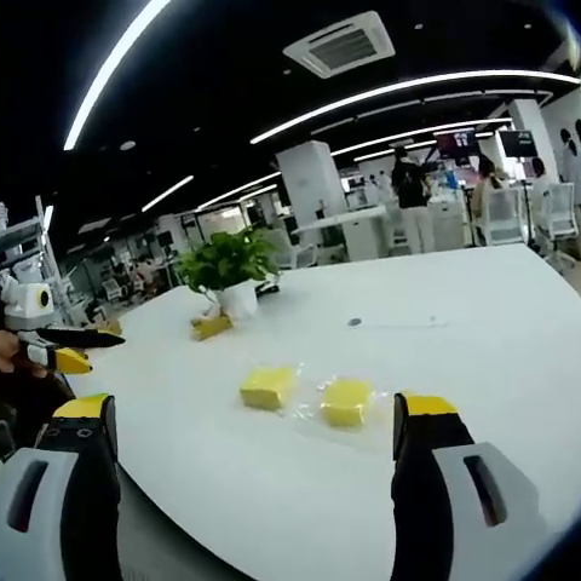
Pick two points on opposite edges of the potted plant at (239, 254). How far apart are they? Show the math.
Real size ≈ 26.8 cm
Edge pixels: (213, 291), (256, 232)
Size in the image = √((256 - 213)² + (291 - 232)²) = 73 px
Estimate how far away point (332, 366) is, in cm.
49.9
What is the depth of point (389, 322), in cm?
57.1
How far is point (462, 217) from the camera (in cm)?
222.0
